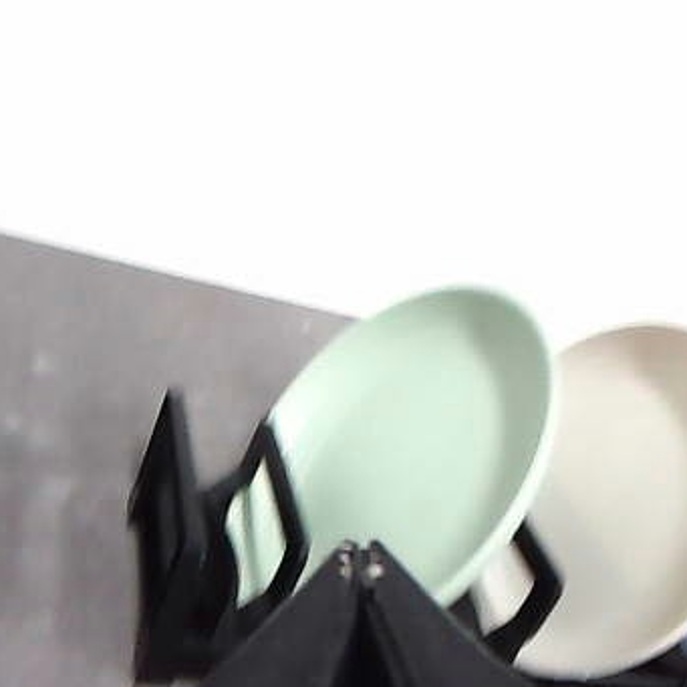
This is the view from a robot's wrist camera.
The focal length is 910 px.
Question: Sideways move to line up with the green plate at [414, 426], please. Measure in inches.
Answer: right: 1.1 inches

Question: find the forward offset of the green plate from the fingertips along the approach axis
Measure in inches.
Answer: 12.5 inches

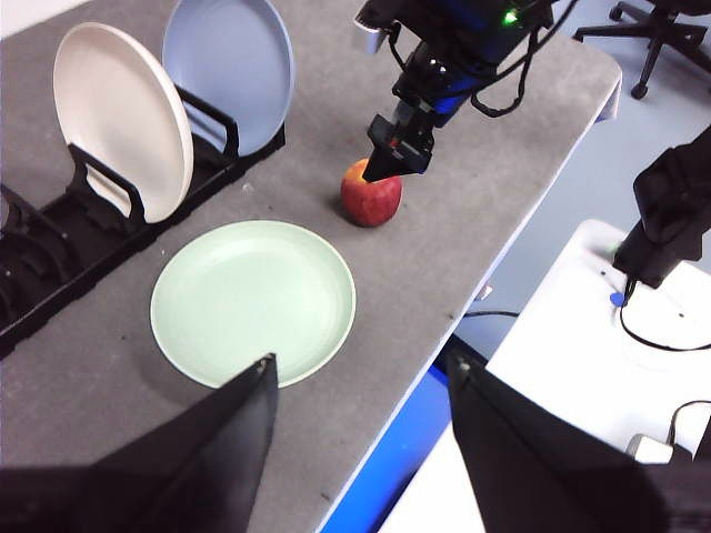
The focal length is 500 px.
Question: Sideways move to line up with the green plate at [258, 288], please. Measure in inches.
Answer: left: 4.4 inches

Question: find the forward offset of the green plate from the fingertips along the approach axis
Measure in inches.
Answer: 14.7 inches

